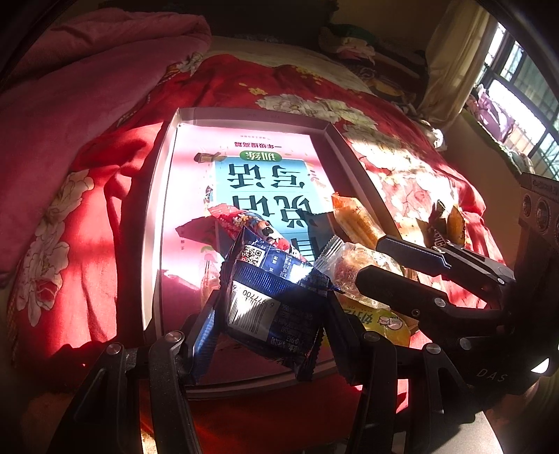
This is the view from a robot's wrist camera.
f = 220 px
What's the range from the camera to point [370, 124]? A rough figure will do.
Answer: It's 40 centimeters away.
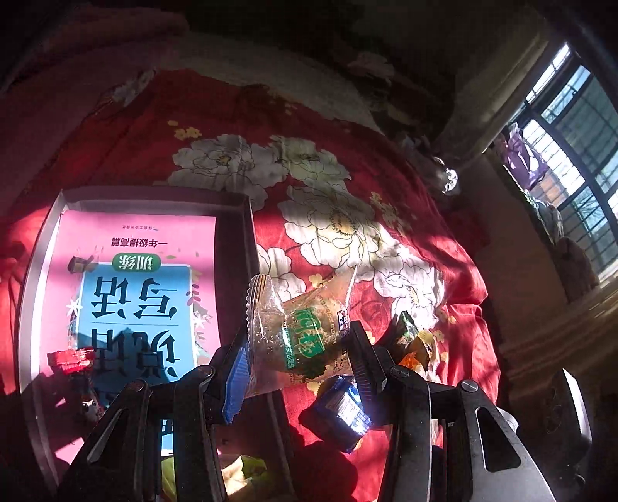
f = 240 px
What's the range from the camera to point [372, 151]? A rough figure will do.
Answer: It's 52 centimeters away.
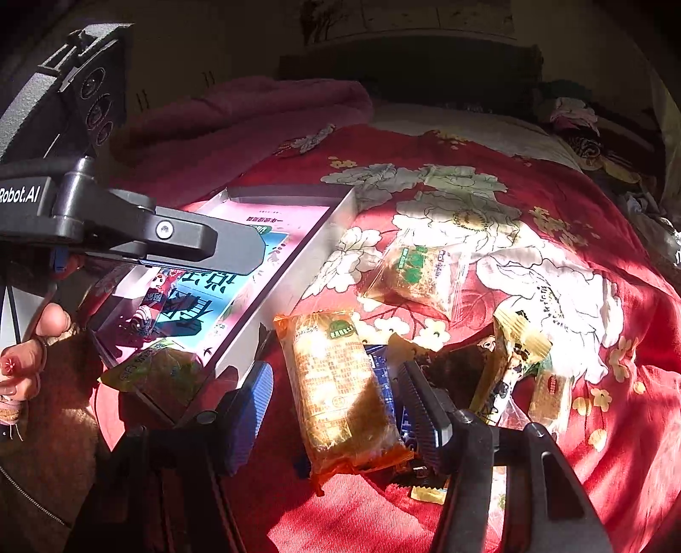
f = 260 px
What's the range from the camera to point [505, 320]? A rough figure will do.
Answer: It's 11 centimeters away.
